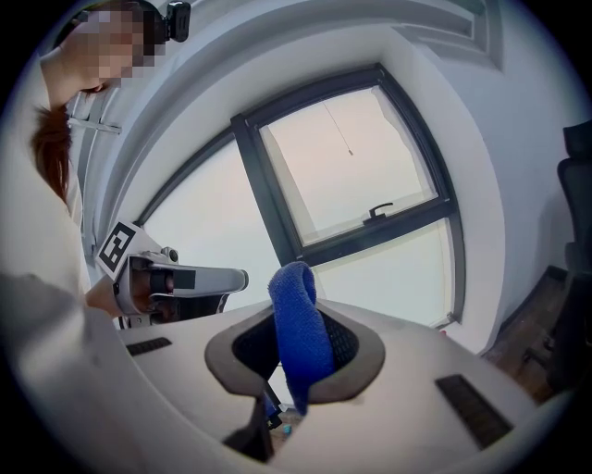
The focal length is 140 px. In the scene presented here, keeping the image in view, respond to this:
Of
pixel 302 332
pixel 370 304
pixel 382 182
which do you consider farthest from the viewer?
pixel 370 304

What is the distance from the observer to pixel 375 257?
0.666 meters

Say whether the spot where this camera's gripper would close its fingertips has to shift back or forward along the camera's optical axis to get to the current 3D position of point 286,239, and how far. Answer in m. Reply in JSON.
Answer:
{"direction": "forward", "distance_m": 0.543}

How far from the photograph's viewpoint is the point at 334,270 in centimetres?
71.9

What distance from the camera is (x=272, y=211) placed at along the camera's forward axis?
0.642 metres

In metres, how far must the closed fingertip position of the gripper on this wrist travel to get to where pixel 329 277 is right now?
0.674

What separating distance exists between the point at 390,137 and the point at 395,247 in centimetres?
58.4

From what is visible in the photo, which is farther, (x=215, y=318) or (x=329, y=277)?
(x=329, y=277)

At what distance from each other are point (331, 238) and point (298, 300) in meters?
0.602

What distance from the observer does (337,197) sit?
2.225ft

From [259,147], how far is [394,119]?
2.484ft

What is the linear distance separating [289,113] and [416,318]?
146.3 centimetres

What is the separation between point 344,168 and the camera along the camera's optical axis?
650 mm

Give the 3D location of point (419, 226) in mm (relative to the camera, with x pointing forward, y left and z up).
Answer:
(544, -578, 28)

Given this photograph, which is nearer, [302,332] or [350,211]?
[302,332]

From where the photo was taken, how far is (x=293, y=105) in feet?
1.943

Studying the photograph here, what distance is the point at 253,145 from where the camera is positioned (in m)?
0.640

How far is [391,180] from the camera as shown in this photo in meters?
0.607

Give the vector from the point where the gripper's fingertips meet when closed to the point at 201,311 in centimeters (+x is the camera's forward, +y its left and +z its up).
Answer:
(4.9, 12.8, -5.7)

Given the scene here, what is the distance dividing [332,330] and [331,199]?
67.4cm

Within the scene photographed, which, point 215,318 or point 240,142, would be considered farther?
point 240,142

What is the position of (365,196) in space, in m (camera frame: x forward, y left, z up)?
(0.647, -0.336, 0.178)

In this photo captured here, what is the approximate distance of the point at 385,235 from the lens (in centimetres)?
58.5

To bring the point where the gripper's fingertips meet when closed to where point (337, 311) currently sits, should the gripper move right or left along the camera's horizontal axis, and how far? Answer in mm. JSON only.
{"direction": "right", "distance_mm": 29}

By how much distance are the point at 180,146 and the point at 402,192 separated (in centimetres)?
132.0

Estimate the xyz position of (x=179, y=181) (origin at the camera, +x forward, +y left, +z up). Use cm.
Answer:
(85.0, 91.4, 38.9)

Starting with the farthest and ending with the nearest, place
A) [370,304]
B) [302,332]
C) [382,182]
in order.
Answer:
[370,304], [382,182], [302,332]
